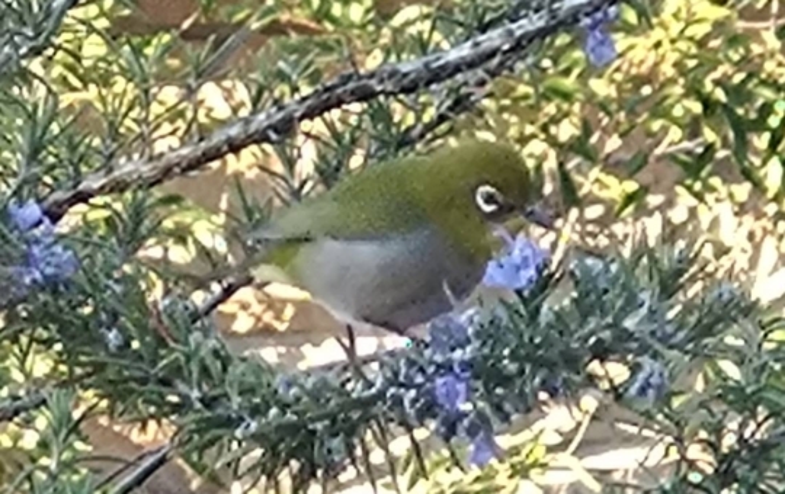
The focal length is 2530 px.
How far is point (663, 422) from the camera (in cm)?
63.4
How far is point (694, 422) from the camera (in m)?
0.644
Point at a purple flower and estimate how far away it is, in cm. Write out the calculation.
Location: (39, 247)
Opposite edges: (22, 204), (53, 282)
Size in pixels = √((53 - 22)² + (282 - 204)²) = 84 px
Real size ≈ 2.0 cm
Depth = focal length · real size / size in pixels = 2530 · 2.0 / 84 = 60.2 cm
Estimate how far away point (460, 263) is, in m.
0.738
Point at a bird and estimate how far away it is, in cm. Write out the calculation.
Location: (399, 233)
Opposite edges: (262, 282), (532, 186)
Size in pixels = √((532 - 262)² + (282 - 186)²) = 287 px
Real size ≈ 8.3 cm
Depth = focal length · real size / size in pixels = 2530 · 8.3 / 287 = 73.2 cm
